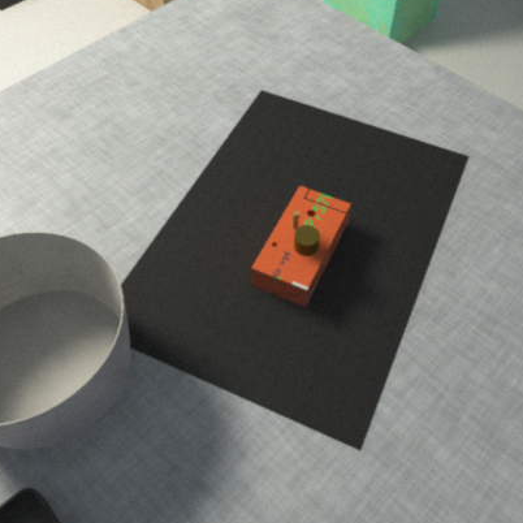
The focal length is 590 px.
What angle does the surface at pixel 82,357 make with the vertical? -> Approx. 90°.
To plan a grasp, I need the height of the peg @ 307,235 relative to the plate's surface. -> Approx. 0.02 m.
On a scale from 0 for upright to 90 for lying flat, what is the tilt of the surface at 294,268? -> Approx. 90°.
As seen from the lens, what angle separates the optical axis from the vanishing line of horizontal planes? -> Approx. 56°.
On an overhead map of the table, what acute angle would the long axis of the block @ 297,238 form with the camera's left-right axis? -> Approx. 64°.
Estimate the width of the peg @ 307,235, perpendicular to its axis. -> Approx. 0.03 m.
